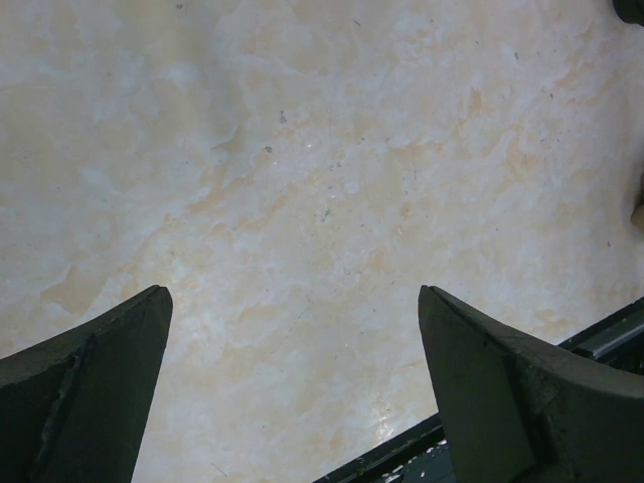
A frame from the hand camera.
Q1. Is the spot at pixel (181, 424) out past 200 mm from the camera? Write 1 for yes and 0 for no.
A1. 1

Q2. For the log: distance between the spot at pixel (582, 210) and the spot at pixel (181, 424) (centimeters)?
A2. 43.4 cm

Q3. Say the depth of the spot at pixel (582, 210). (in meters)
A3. 0.461 m

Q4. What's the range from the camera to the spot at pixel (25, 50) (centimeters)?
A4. 24.6 cm

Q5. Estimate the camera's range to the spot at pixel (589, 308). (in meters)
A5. 0.496 m

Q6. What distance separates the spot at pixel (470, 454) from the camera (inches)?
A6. 4.3 in

